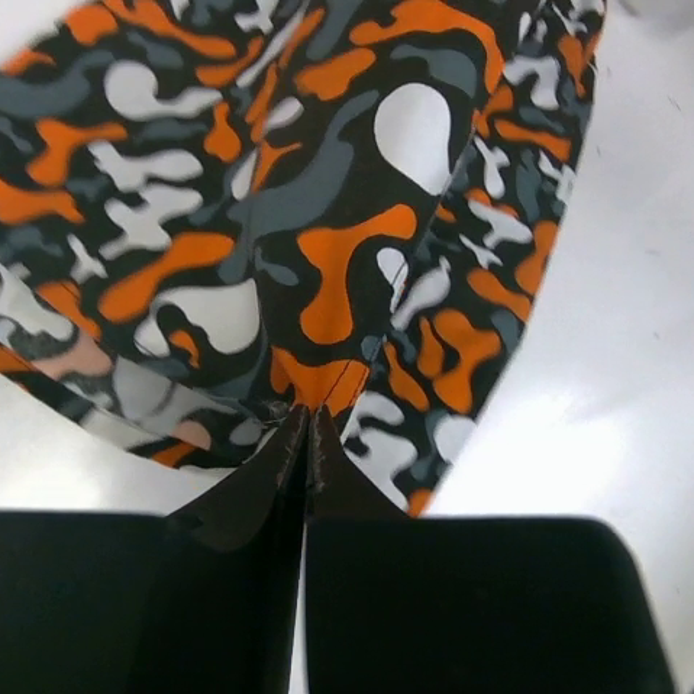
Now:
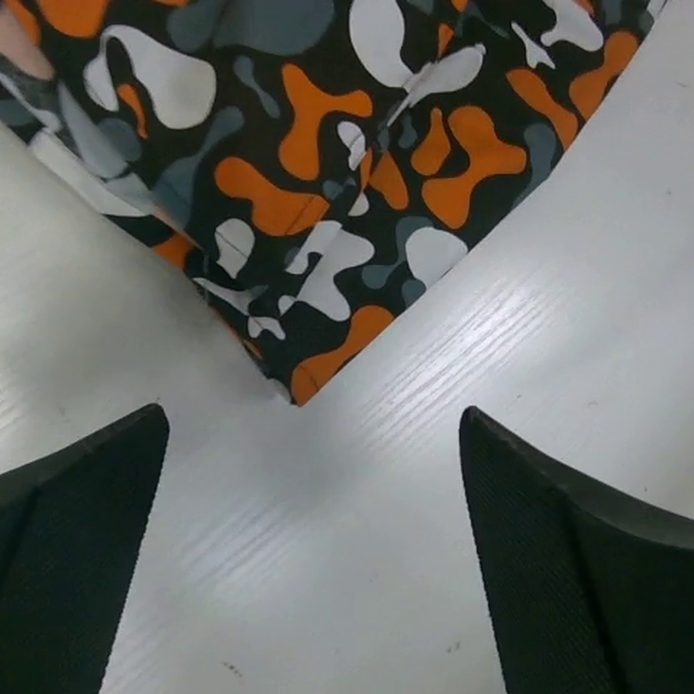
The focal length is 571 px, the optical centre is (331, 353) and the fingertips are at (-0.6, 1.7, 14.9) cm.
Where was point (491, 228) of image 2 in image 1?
[490, 400]
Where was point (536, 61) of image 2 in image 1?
[487, 263]
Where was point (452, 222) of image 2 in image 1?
[462, 407]
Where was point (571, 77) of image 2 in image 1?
[515, 268]
